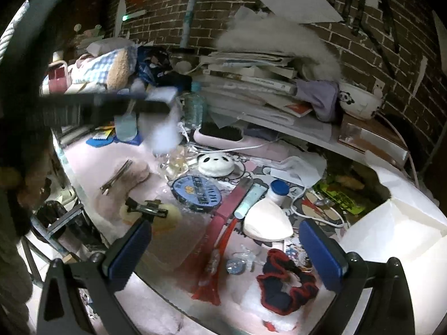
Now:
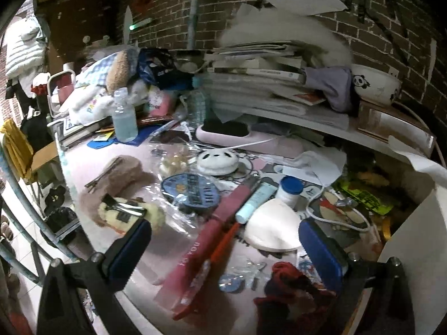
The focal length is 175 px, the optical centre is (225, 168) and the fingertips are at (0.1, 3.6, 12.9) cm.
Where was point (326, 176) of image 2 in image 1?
[308, 179]
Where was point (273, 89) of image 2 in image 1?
[266, 99]
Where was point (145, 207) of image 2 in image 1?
[166, 208]
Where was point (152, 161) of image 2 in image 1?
[155, 162]
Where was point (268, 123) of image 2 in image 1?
[259, 129]
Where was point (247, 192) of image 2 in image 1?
[243, 193]
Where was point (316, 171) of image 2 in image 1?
[299, 174]
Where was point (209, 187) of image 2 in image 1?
[212, 188]
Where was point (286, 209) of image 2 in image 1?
[275, 207]
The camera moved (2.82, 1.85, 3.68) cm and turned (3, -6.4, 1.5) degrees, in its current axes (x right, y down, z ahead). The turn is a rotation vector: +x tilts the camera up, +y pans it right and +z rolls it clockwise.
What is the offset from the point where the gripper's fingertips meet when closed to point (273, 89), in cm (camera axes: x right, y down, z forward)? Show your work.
In image 1: (266, 99)
Lens distortion: too large to triangulate
Depth ~ 29.5 cm
Right of the camera ~ 8.9 cm
Down from the camera ~ -14.9 cm
Offset = (right, down, depth) - fingertips = (8.9, -14.9, 29.5) - (0.1, 3.6, 12.9) = (8.8, -18.5, 16.6) cm
Is that point where the fingertips would close? no
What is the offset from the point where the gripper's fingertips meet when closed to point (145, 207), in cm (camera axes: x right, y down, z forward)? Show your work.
In image 1: (166, 208)
Lens distortion: small
Without the rotation = (166, 208) rotated by (-3, 6.4, -1.5) degrees = (188, 218)
Parallax in x = 188 - 145 = 43 px
Pixels from centre = 188 - 225 = -37 px
Depth = (focal length * move right - pixels from centre * move ahead) / parallax = (175 * 2.82 - (-37) * 3.68) / 43 = (493.5 - (-136.16)) / 43 = 629.66 / 43 = 14.6 cm
Right of the camera ~ -7.3 cm
Down from the camera ~ 3.6 cm
Offset = (right, down, depth) - fingertips = (-7.3, 3.6, 14.6) - (0.1, 3.6, 12.9) = (-7.4, 0.0, 1.7) cm
Is that point where the fingertips would close? no
